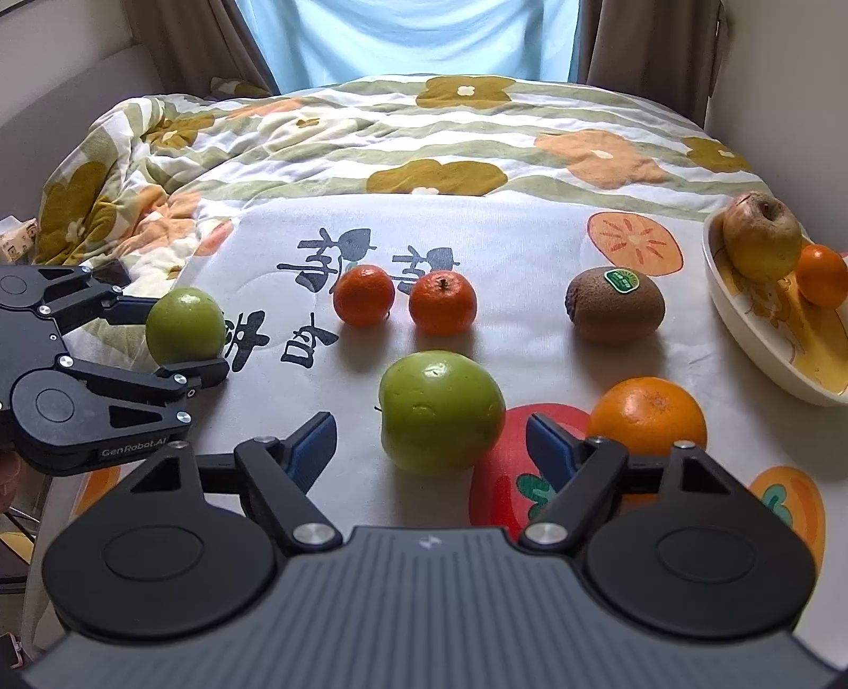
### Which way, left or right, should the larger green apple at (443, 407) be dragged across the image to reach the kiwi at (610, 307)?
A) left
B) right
B) right

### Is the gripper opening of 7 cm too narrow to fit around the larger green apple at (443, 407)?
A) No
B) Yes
A) No

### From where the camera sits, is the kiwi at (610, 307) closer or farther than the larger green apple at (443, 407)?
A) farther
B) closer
A) farther

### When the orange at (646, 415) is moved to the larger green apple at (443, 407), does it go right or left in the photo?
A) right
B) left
B) left

